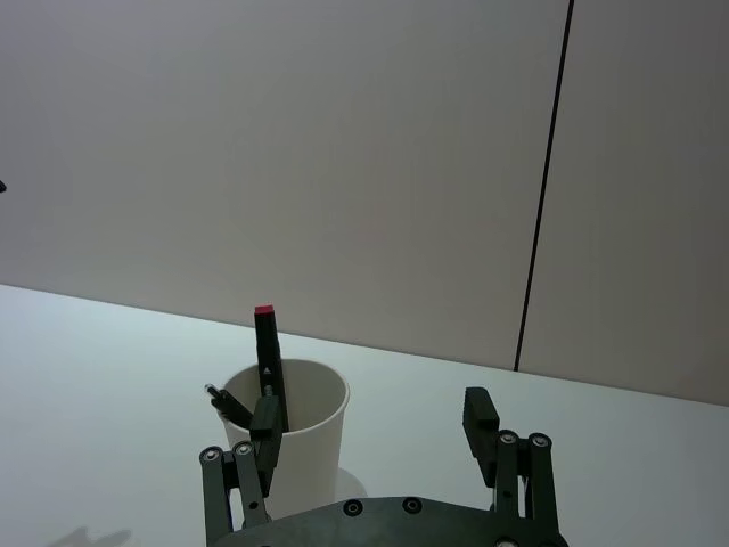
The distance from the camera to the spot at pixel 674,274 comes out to 43.9 cm.
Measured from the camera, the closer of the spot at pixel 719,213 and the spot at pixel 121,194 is the spot at pixel 719,213.
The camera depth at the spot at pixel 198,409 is 45.1 cm.
